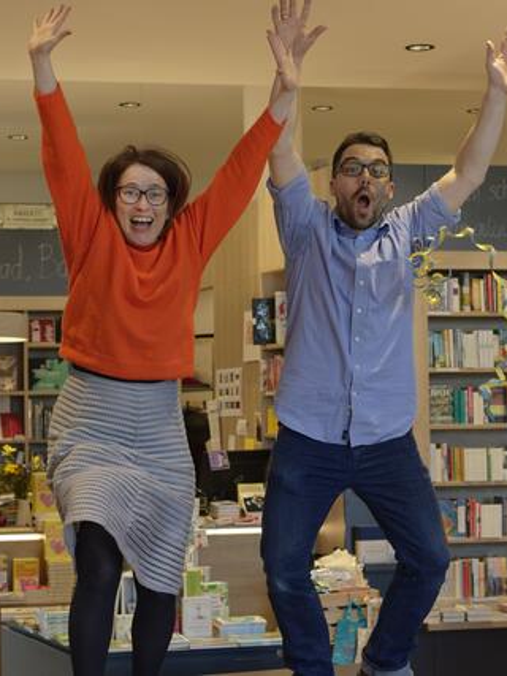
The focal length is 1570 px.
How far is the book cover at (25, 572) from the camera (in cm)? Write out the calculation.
Endpoints: (23, 557), (23, 592)
True size ≈ 18.8 cm
Apparent size = 592 - 557 = 35 px
Depth = focal length * true size / apparent size = 1570 * 18.8 / 35 = 843.3 cm
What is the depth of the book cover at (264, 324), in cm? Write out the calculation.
Endpoints: (262, 297), (264, 345)
True size ≈ 31.4 cm
Apparent size = sqrt((264 - 262)^2 + (345 - 297)^2) = 48 px
Depth = focal length * true size / apparent size = 1570 * 31.4 / 48 = 1027.0 cm
